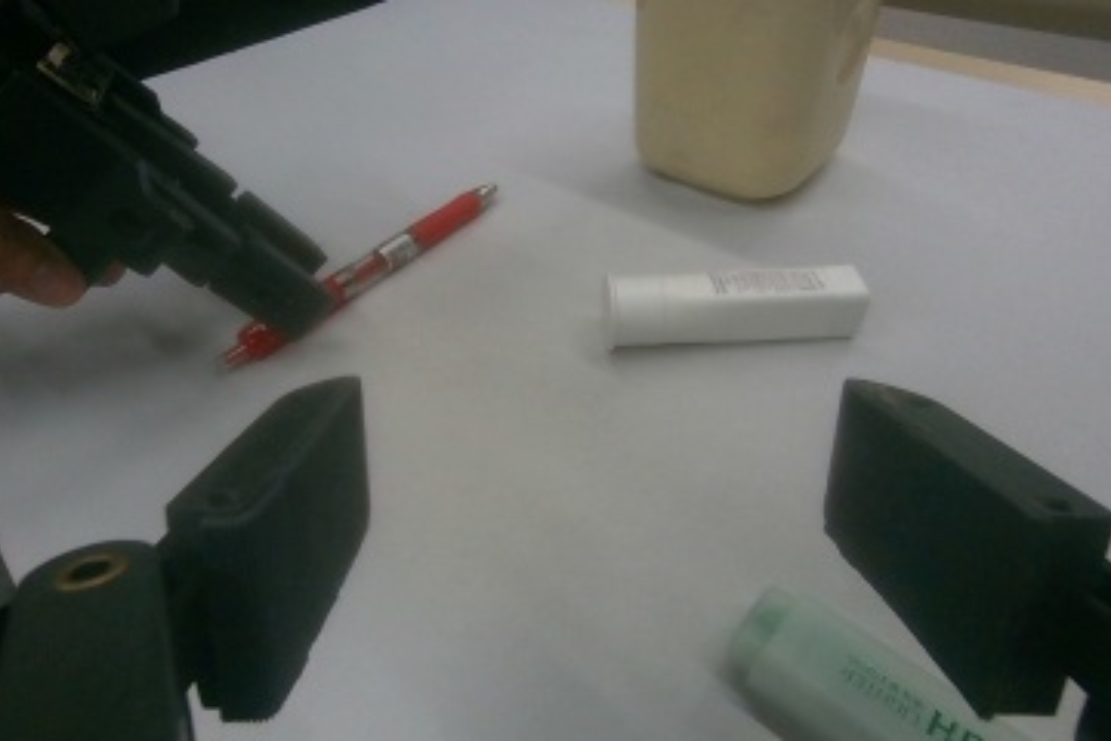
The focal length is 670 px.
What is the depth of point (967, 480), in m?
0.07
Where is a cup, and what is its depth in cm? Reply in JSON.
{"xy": [748, 63], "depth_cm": 26.0}
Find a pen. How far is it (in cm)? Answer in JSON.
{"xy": [260, 341], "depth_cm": 24.6}
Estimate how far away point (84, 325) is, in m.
0.27
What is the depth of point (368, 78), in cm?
44.5
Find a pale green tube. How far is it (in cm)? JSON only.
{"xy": [834, 686], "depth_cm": 14.1}
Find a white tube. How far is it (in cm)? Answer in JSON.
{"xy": [751, 304], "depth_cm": 22.7}
